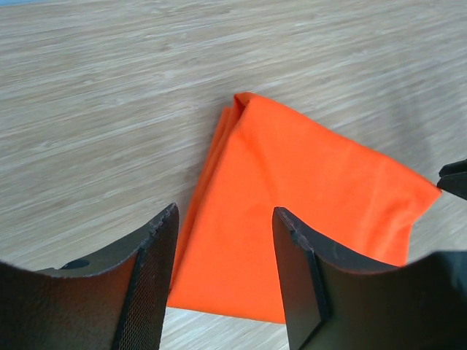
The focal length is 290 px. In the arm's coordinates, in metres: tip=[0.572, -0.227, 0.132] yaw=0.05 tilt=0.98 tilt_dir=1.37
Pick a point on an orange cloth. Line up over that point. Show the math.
Orange cloth: pixel (273, 158)
Spot straight below the gripper: (186, 204)
Gap right in the picture ≈ 0.071 m
Gap up in the picture ≈ 0.039 m
Picture right, in the arm's axes = (cos(yaw), sin(yaw)) = (cos(0.05), sin(0.05)) = (0.999, 0.050)
Picture up, in the arm's axes = (-sin(yaw), cos(yaw)) = (-0.050, 0.999)
Move = gap right · picture right + gap up · picture up = 0.071 · (0.999, 0.050) + 0.039 · (-0.050, 0.999) = (0.069, 0.043) m
Goal = tip + move = (0.572, -0.227) + (0.069, 0.043) = (0.641, -0.184) m
Length of the move = √(0.069² + 0.043²) = 0.081 m
Lined up before moving (within 0.02 m)? 0.081 ≥ 0.02, so no
